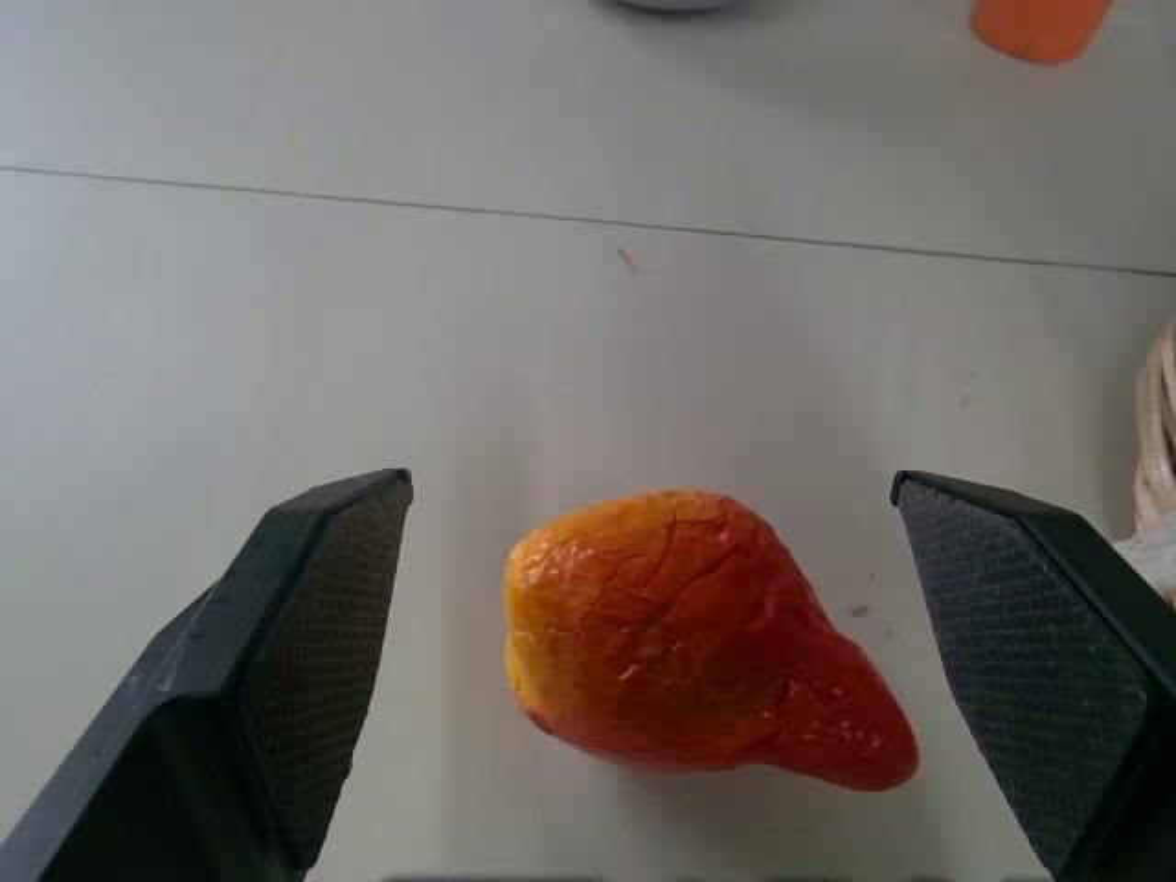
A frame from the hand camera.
Work out how far the small red-orange fruit is from the camera's viewpoint. Use inches. Just the number. -> 4.5
Determine the physical width of the small red-orange fruit. Use inches. Just the number. -> 2.4
